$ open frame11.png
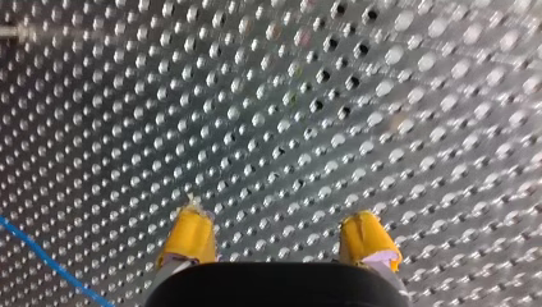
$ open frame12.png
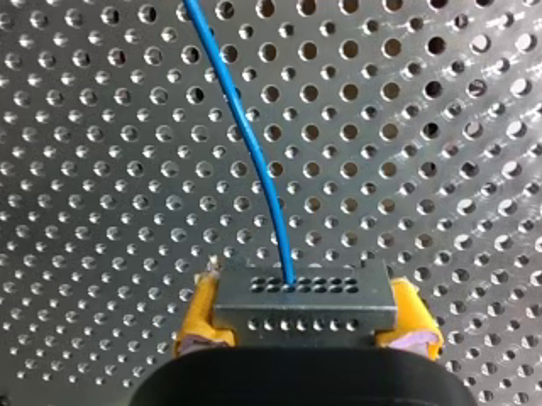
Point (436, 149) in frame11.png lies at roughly 248 millimetres from the camera.
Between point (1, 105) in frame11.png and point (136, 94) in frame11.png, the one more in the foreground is point (136, 94) in frame11.png.
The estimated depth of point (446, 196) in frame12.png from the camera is 260 millimetres.
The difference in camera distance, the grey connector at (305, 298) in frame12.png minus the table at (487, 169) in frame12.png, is -139 millimetres.
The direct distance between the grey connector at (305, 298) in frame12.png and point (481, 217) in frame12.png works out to 180 millimetres.
